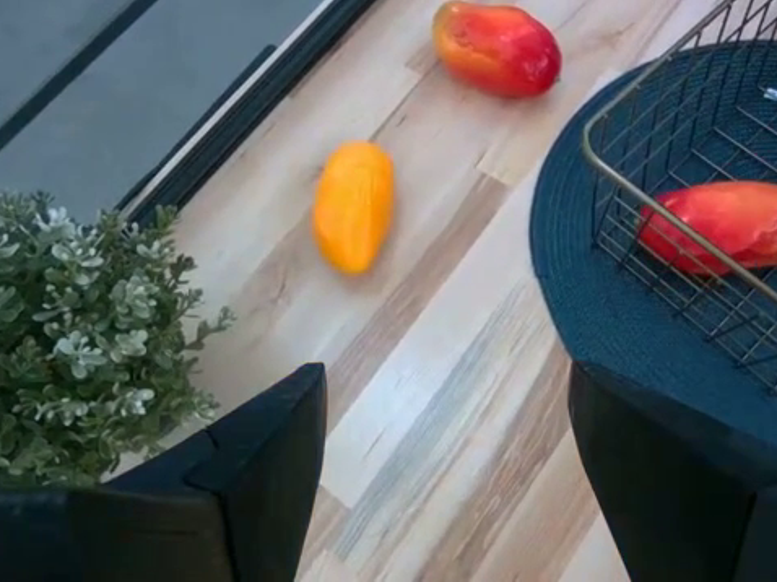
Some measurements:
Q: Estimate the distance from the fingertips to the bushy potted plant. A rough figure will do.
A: 21 cm
